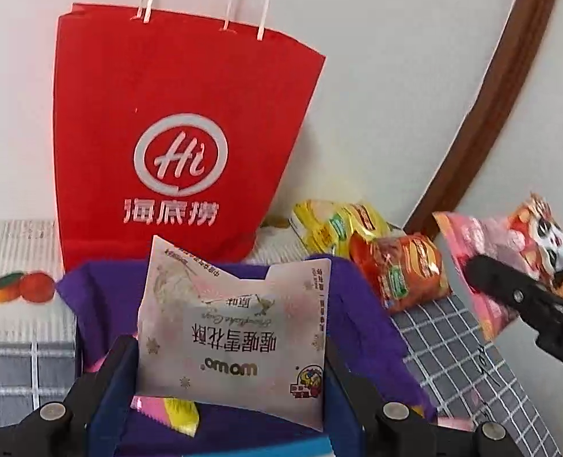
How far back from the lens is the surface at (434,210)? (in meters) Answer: From the lens, the surface at (434,210) is about 0.738 meters away.
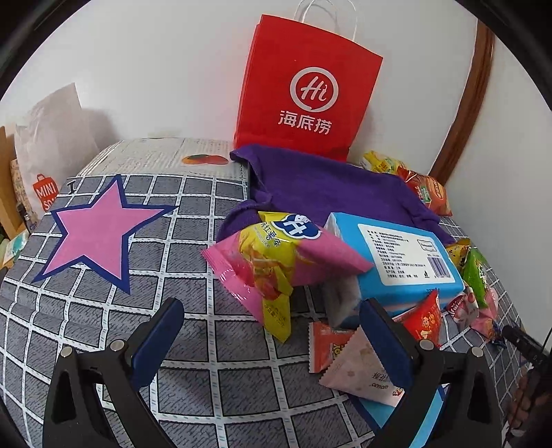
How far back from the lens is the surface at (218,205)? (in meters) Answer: From the lens, the surface at (218,205) is about 0.245 meters away.
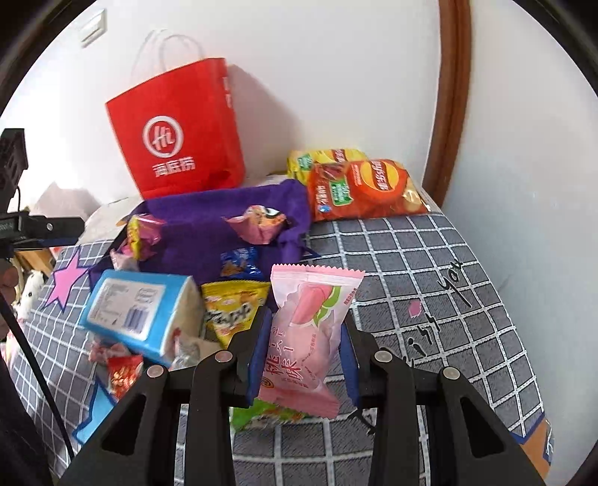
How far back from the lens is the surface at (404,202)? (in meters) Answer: From the lens, the surface at (404,202) is about 0.337 meters away.
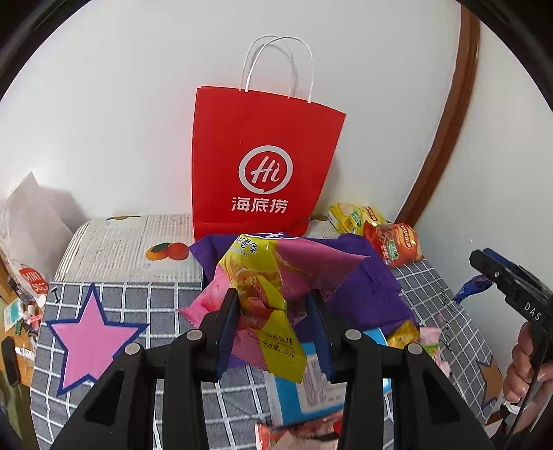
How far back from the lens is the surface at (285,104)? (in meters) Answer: From the lens, the surface at (285,104) is about 0.252 meters away.
